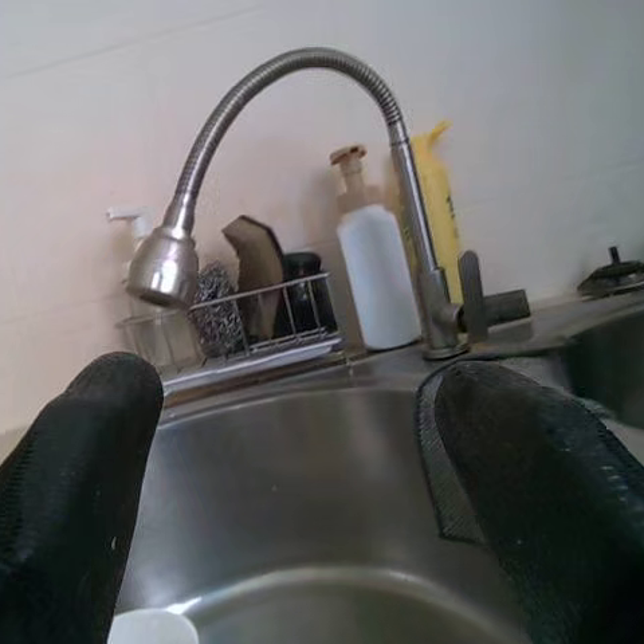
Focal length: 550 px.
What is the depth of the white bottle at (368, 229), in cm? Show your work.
Actual size ~ 18.9 cm
Opposite edges: (349, 148), (396, 346)
Apparent size = sqrt((396 - 349)**2 + (346 - 148)**2) = 204 px
Distance = focal length * actual size / apparent size = 550 * 18.9 / 204 = 51.0 cm
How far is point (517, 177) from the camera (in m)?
0.552
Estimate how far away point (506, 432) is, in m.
0.080
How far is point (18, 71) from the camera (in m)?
0.551
